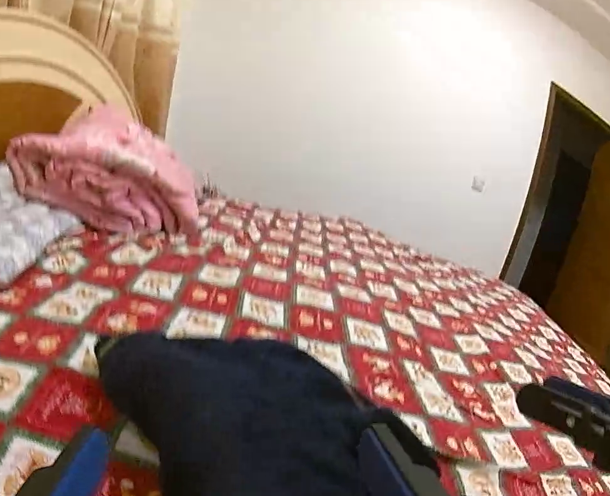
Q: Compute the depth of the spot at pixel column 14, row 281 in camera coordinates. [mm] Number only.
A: 485
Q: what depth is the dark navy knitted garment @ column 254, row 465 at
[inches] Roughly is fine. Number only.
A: 10
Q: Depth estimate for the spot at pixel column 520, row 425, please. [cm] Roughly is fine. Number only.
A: 52
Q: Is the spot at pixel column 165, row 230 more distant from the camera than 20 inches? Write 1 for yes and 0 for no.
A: 1
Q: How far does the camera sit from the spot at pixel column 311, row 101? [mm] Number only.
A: 2194
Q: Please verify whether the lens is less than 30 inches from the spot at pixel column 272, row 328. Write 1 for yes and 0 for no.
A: 1
